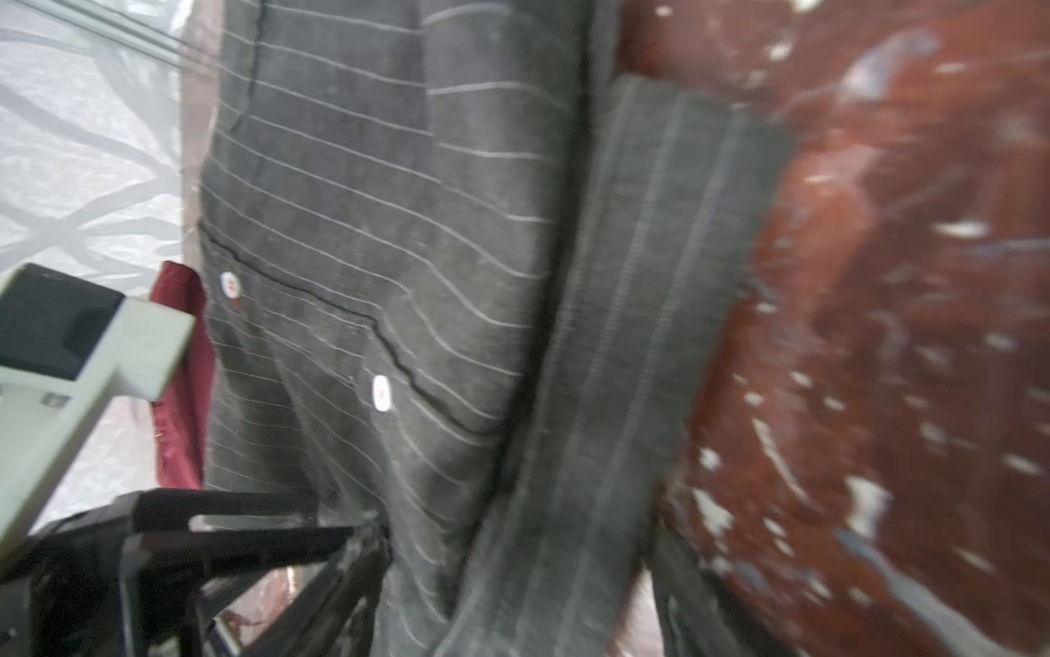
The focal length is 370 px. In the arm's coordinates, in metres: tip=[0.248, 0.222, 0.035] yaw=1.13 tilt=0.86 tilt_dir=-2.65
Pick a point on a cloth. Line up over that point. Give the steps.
Cloth: pixel (626, 340)
Spot straight below the gripper: (526, 530)
Error right in the image ≈ 0.026 m
Error up in the image ≈ 0.049 m
Image right, in the arm's axes = (cos(yaw), sin(yaw)) = (cos(1.13), sin(1.13)) = (0.427, 0.904)
Image up, in the arm's axes = (-sin(yaw), cos(yaw)) = (-0.904, 0.427)
Move = error right × image right + error up × image up = 0.026 × (0.427, 0.904) + 0.049 × (-0.904, 0.427) = (-0.033, 0.044) m
New position = tip + move = (0.248, 0.222) + (-0.033, 0.044) = (0.215, 0.266) m
Length of the move = √((-0.033)² + 0.044²) = 0.055 m
Lined up before moving (within 0.02 m)? 0.055 ≥ 0.02, so no
